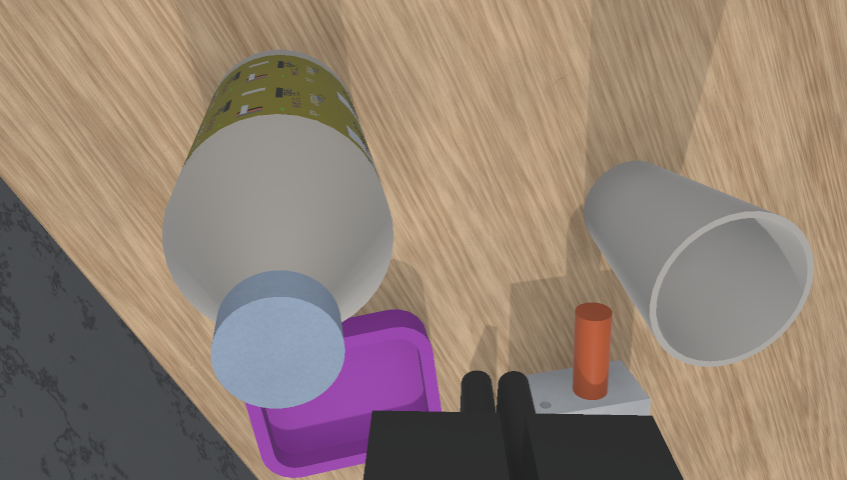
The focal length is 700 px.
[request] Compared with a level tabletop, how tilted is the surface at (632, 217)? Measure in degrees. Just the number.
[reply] 84
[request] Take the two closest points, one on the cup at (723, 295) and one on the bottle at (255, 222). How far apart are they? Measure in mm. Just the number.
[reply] 123
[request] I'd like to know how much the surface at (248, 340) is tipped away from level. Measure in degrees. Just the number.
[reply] 0
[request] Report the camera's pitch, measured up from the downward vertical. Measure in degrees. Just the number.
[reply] 26
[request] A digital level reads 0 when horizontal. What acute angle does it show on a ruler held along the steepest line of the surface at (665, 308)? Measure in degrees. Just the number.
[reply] 84
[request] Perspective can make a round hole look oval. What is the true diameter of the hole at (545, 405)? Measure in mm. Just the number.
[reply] 7
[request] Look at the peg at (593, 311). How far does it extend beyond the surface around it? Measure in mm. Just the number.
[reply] 53
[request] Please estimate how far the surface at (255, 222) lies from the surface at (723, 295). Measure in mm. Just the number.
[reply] 257
